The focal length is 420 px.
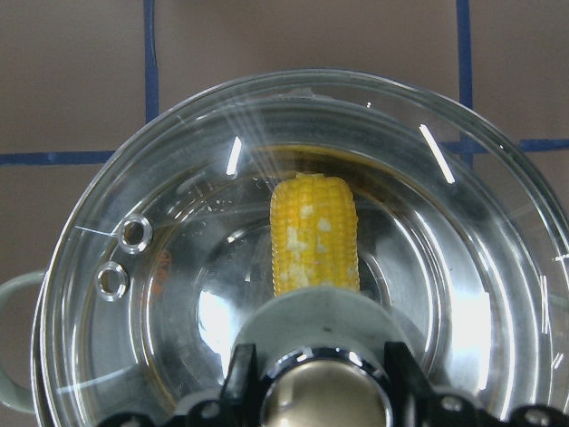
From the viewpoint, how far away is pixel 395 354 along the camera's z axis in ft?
0.469

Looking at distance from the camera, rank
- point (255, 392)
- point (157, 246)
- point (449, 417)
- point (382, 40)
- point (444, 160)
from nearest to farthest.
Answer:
point (449, 417)
point (255, 392)
point (444, 160)
point (157, 246)
point (382, 40)

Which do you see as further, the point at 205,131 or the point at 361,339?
the point at 205,131

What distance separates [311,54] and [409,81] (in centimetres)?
7.7

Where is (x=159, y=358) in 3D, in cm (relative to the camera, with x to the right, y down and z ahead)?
(-7.1, 8.2, 23.7)

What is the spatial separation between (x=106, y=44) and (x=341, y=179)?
8.72 inches

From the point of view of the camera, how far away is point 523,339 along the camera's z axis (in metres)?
0.197

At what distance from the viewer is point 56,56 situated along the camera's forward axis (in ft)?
1.057

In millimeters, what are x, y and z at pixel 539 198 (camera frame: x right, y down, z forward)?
(116, -7, 188)

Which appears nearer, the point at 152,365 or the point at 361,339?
the point at 361,339

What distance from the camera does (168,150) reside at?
19.9 cm

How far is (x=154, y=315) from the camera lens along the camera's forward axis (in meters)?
0.237

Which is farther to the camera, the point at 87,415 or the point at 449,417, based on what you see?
the point at 87,415

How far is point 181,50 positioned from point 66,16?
92mm

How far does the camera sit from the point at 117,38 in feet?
1.053

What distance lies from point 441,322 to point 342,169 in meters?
0.119

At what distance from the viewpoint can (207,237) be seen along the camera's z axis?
0.259 meters

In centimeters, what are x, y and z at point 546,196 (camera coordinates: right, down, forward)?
(11.9, -0.8, 18.8)

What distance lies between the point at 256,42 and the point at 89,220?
197 mm

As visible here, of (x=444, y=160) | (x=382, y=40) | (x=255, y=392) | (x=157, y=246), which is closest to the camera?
(x=255, y=392)

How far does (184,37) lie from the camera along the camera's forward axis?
32.0cm

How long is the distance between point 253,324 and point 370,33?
0.254 metres

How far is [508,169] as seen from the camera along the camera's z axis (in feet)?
0.633
